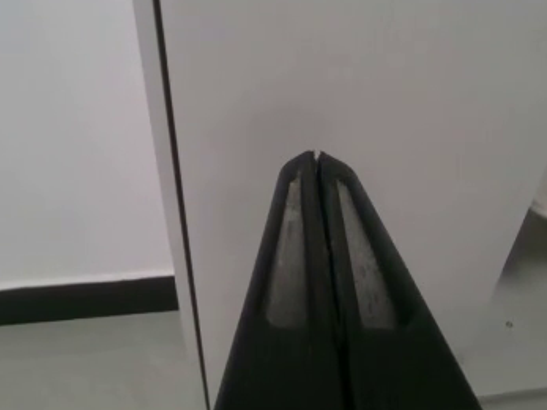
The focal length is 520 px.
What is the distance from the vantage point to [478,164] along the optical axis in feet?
0.955

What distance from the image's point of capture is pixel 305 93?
0.242 meters

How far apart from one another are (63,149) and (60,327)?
0.273 meters

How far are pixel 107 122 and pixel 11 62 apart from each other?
0.330 ft

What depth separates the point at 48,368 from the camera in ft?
2.100

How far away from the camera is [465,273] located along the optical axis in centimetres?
35.4

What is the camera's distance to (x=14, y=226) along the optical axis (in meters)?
0.589

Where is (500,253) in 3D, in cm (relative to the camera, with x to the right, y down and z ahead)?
(15.2, 3.2, 34.7)

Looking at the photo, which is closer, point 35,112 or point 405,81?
point 405,81

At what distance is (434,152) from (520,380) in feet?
1.133

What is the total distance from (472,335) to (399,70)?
253 millimetres

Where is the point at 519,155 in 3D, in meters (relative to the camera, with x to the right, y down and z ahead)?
(0.139, -0.028, 0.292)

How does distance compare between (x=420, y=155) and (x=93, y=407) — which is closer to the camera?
(x=420, y=155)

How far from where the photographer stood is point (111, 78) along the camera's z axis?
49.1 centimetres

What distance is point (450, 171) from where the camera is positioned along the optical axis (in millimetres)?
291

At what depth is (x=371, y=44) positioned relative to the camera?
23.2cm

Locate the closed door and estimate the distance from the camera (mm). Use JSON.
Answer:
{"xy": [404, 60], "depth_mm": 240}

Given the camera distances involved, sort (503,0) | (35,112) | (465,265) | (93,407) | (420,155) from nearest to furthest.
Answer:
(503,0) → (420,155) → (465,265) → (35,112) → (93,407)
